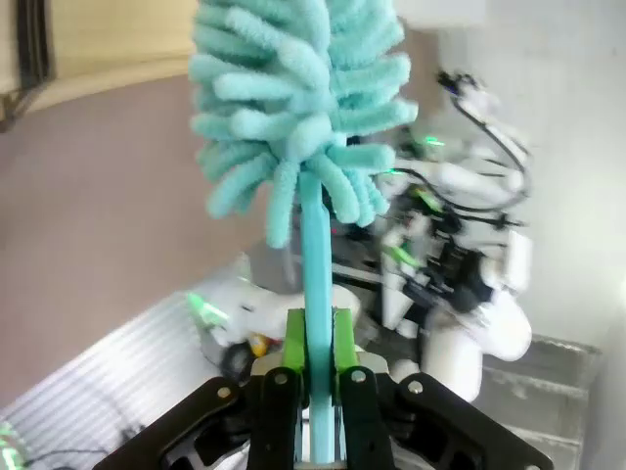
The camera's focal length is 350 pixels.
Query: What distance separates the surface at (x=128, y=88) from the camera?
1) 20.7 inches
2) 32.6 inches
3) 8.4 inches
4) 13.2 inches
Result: 1
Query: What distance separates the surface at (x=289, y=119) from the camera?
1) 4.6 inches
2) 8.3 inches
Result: 1
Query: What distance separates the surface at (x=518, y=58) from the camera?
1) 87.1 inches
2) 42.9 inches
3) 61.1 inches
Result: 1
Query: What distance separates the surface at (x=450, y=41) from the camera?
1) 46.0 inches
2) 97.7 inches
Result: 2
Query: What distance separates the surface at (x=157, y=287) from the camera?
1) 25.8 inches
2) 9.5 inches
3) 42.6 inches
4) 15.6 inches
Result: 1
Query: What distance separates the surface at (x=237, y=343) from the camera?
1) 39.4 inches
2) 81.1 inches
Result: 1
